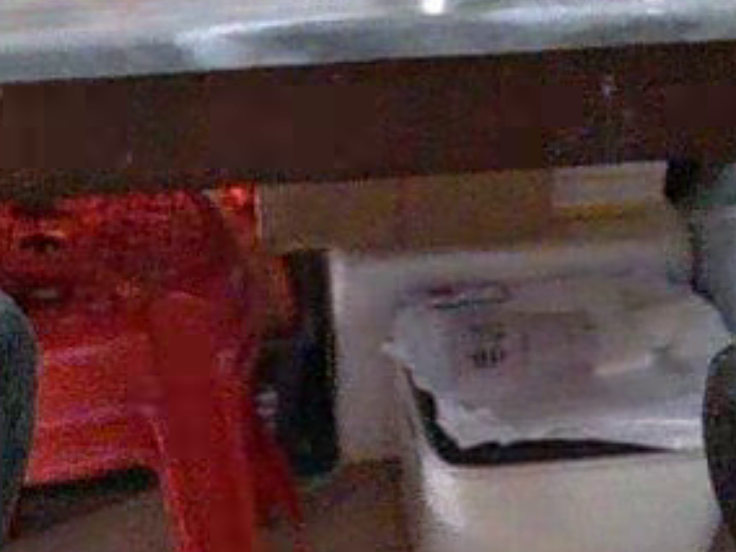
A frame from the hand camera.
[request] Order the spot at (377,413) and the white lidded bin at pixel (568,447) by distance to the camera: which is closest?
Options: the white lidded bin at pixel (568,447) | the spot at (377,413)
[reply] the white lidded bin at pixel (568,447)
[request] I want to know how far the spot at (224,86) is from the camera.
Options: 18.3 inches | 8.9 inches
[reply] 18.3 inches
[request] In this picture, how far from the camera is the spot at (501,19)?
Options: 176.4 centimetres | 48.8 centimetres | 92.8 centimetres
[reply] 48.8 centimetres
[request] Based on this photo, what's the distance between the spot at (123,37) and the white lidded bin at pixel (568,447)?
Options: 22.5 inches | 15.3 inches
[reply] 22.5 inches
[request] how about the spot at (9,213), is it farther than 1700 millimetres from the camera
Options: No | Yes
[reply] No
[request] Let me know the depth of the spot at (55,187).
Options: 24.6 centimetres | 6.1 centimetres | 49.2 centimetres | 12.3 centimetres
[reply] 49.2 centimetres
